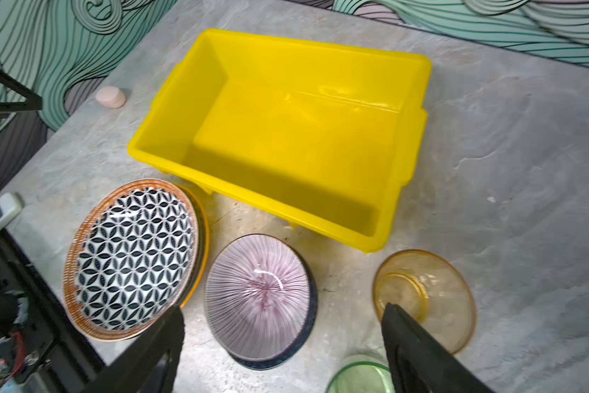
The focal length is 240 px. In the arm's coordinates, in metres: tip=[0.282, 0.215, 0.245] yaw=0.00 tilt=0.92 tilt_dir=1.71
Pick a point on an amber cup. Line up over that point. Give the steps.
Amber cup: at (428, 296)
Where the gripper would land: (308, 309)
Gap right in the picture ≈ 0.137 m
Gap up in the picture ≈ 0.011 m
Picture right, in the arm's axes = (cos(yaw), sin(yaw)) = (cos(0.00), sin(0.00)) = (1.000, 0.000)
Picture up, in the arm's axes = (-sin(yaw), cos(yaw)) = (0.000, 1.000)
Move = gap right × picture right + gap up × picture up = 0.137 × (1.000, 0.000) + 0.011 × (0.000, 1.000) = (0.137, 0.011) m
Goal = tip + move = (0.282, 0.215) + (0.137, 0.011) = (0.419, 0.226) m
Length of the move = √(0.137² + 0.011²) = 0.137 m
Lined up to begin with (within 0.02 m)? 0.137 ≥ 0.02, so no
